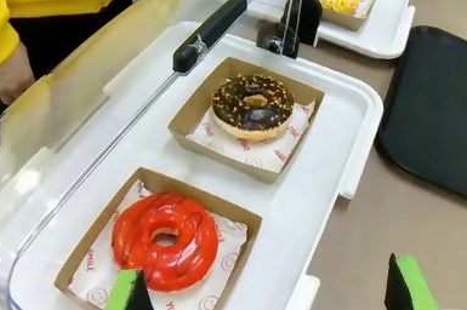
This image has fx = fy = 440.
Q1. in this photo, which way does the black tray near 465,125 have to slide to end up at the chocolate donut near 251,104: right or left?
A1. Left.

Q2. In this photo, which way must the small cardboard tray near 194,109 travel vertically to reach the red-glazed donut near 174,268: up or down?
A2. Down.

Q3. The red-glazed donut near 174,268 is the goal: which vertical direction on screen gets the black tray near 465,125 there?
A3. Down.

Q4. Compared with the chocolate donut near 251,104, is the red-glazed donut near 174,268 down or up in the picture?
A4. Down.

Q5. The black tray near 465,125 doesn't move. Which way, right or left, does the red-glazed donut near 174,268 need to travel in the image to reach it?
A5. Right.

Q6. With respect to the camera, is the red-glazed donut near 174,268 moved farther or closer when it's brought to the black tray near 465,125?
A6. Farther.

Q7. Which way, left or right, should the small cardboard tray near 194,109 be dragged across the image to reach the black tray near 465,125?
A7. Right.

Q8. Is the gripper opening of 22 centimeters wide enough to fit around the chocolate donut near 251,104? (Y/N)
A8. Y.

